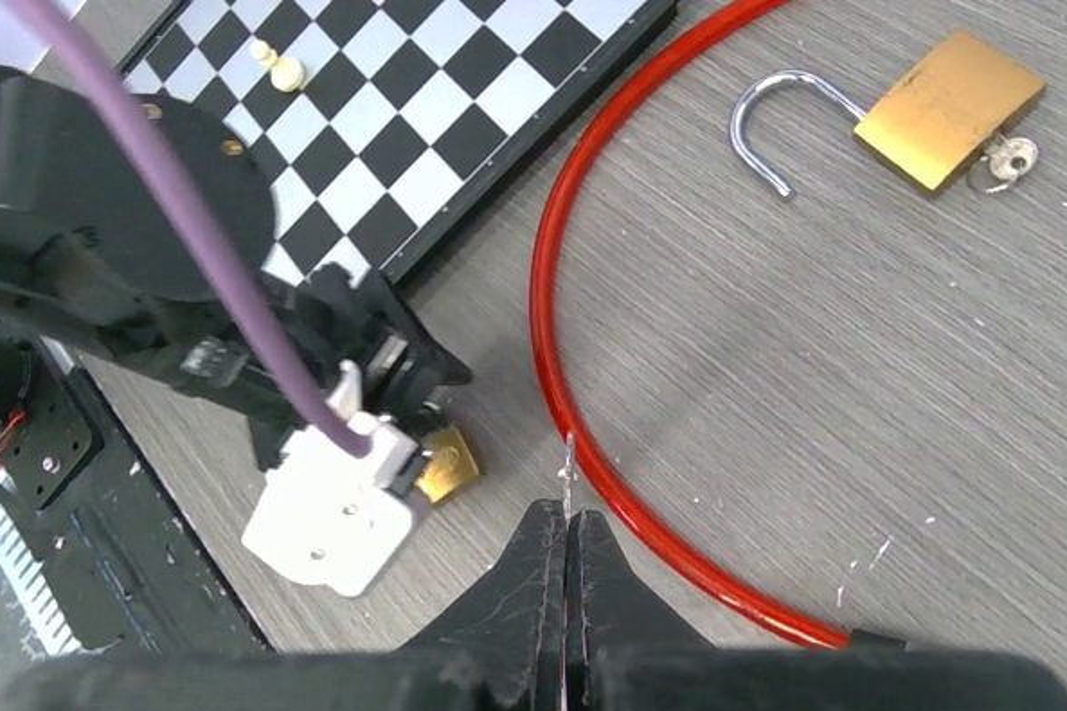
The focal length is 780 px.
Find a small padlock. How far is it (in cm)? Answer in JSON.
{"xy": [968, 90], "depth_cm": 35.1}
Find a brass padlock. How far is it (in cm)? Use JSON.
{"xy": [448, 472], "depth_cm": 41.0}
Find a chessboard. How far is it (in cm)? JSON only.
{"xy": [448, 81], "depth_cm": 44.9}
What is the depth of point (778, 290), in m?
0.380
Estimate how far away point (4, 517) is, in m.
0.533
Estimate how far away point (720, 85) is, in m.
0.412
